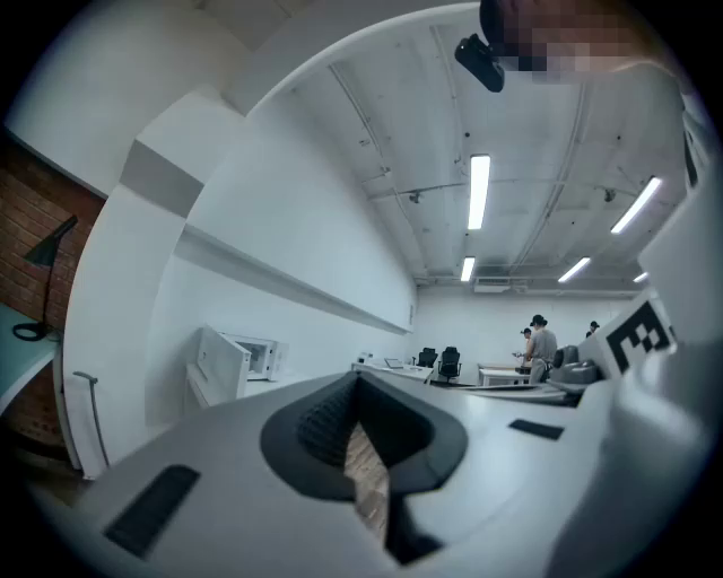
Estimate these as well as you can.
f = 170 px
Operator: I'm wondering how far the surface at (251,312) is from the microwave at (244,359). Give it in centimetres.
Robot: Roughly 72.9 cm.
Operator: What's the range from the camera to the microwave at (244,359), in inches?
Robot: Somewhere near 18.5 in.
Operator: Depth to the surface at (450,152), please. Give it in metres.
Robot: I'd estimate 1.521 m.
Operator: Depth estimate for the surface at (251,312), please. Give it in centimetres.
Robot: Estimated at 108.2 cm.
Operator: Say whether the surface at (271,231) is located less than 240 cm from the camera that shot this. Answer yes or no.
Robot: Yes
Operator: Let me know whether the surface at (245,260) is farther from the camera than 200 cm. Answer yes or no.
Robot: No
